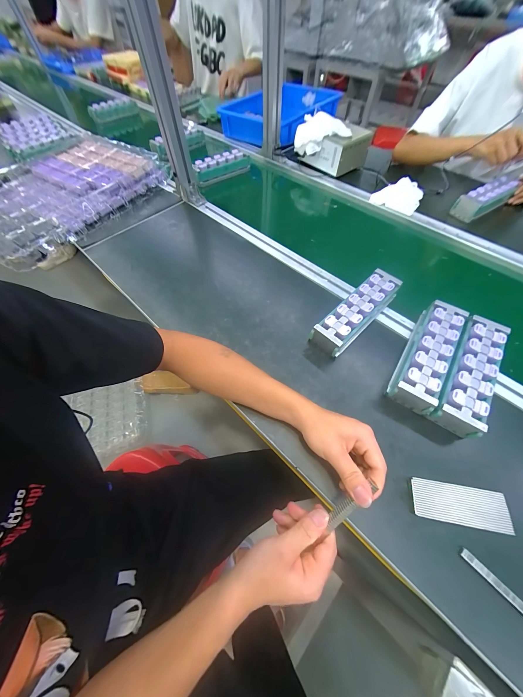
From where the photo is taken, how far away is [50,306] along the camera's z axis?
21.4 cm

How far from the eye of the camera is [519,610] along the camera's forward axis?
0.244 m

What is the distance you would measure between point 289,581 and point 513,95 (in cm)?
112.5

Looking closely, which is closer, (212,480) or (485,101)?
(212,480)

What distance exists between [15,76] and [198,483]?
2.461m

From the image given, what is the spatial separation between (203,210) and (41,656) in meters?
0.783

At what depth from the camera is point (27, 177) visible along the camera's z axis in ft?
2.109

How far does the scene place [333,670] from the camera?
0.663 m

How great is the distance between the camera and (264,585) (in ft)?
0.761

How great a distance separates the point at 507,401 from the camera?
36.2 centimetres

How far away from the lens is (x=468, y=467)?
33.0 cm

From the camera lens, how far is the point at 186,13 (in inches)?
35.51

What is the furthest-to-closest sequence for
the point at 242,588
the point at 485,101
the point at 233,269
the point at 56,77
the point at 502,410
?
the point at 56,77, the point at 485,101, the point at 233,269, the point at 502,410, the point at 242,588

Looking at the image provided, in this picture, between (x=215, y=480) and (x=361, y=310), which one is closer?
(x=361, y=310)

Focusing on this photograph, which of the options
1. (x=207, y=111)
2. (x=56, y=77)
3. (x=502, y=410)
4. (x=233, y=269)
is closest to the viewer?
(x=502, y=410)

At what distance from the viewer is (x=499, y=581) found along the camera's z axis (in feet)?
0.838

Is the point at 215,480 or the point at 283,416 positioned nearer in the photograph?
the point at 283,416

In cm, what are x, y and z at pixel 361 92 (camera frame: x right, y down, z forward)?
(74.5, -190.2, 172.9)

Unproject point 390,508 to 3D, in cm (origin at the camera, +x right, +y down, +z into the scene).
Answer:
(16.3, 20.2, 29.5)

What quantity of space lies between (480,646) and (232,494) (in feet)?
1.106

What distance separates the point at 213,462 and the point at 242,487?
0.286 ft

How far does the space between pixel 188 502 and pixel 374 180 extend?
0.926m

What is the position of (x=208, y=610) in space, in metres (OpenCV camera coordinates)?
(-0.053, 0.263, 0.234)
